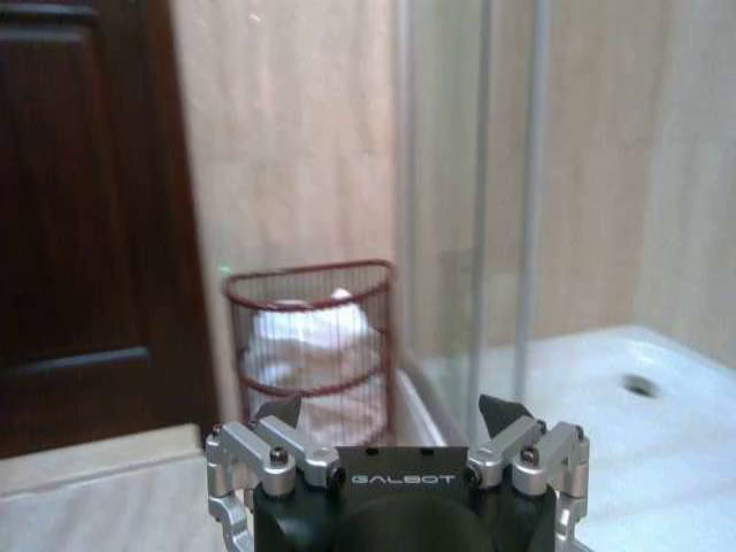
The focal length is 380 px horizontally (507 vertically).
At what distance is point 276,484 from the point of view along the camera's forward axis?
0.123 meters
